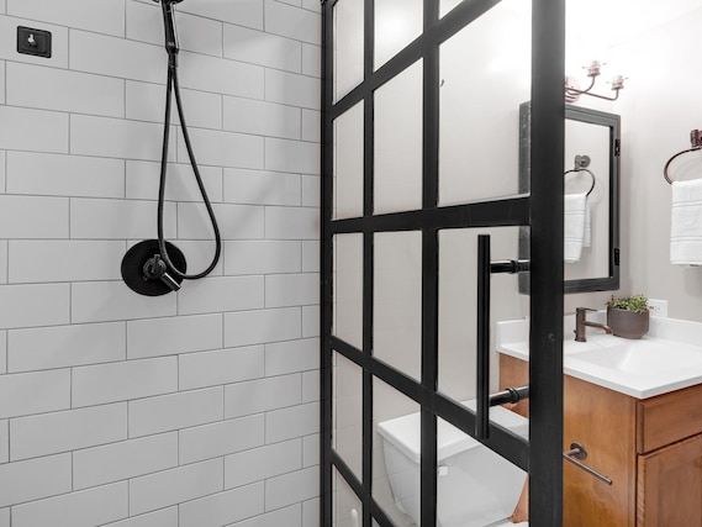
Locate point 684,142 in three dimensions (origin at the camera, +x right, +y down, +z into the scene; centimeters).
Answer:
(150, -54, 184)

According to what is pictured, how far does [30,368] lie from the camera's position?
1017 millimetres

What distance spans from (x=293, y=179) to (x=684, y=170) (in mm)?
1767

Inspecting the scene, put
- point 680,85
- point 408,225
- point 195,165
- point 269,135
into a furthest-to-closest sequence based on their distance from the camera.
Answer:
point 680,85 > point 269,135 > point 195,165 > point 408,225

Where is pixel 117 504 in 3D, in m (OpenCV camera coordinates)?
(-0.63, 0.65, 1.12)

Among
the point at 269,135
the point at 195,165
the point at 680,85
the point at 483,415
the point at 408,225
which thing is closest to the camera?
the point at 483,415

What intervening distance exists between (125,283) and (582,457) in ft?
5.07

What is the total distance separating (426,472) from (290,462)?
638 millimetres

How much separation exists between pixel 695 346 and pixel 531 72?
1.82 meters

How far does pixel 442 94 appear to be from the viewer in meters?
0.80

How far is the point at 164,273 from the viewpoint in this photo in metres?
1.08

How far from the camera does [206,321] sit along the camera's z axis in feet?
3.95

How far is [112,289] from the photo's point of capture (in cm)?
109

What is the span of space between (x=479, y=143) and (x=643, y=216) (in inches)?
68.1

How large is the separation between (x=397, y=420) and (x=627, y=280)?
169 centimetres

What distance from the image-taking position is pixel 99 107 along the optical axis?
1.07m

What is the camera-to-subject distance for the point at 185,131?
40.5 inches

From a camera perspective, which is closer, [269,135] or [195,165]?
[195,165]

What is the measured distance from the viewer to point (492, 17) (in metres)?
0.69

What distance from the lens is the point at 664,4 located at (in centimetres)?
180

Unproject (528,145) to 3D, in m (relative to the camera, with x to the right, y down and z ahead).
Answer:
(0.27, -0.18, 0.62)

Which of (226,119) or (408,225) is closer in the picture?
(408,225)

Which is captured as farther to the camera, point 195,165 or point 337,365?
point 337,365
